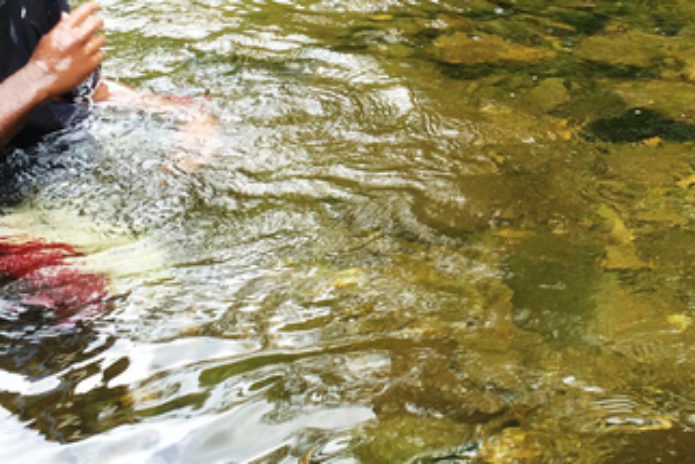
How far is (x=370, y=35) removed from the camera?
5.12 metres

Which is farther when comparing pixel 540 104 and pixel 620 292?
pixel 540 104

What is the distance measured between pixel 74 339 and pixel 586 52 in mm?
2631

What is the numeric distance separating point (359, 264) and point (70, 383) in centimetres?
87

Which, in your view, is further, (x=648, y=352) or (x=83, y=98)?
(x=83, y=98)

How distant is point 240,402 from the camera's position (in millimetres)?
2713

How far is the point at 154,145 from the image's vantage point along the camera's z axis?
406cm

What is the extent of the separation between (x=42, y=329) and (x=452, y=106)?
6.13 ft

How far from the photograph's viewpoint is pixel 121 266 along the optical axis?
3.33 m

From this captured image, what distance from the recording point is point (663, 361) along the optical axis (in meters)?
2.73

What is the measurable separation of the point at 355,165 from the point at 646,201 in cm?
102

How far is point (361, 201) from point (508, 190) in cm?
48

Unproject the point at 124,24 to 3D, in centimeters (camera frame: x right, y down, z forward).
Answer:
(-103, -98, 546)

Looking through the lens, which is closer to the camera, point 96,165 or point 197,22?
point 96,165

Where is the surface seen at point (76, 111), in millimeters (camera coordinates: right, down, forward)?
(-938, -431, 4137)

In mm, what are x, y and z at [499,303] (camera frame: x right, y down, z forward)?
(409, 191, 3046)

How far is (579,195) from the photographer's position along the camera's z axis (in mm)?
3599

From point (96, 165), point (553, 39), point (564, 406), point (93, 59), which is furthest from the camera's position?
point (553, 39)

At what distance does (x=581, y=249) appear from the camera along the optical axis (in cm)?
329

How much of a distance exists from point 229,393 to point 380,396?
0.35 m

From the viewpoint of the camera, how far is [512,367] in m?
2.76

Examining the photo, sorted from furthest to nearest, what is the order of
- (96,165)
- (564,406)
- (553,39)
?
1. (553,39)
2. (96,165)
3. (564,406)

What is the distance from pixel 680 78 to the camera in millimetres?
4425
